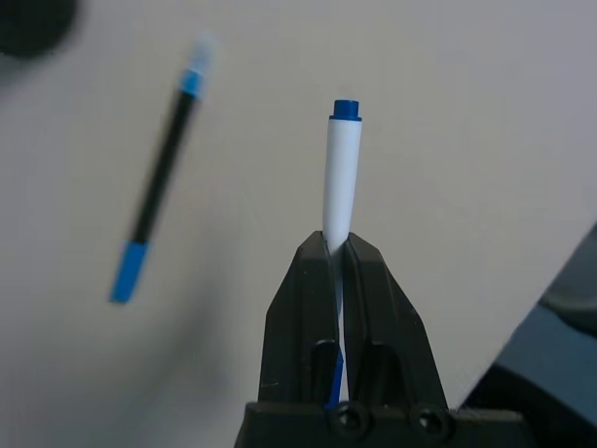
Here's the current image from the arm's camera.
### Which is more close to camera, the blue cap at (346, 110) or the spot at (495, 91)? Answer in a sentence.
The blue cap at (346, 110) is the nearer one.

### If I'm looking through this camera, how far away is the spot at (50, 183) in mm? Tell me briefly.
Depth: 223 mm.

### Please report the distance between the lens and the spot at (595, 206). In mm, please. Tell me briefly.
Close to 226 mm.

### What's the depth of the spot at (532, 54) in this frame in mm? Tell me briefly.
Estimated at 222 mm.

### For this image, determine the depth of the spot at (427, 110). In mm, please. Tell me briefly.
Somewhere near 223 mm.

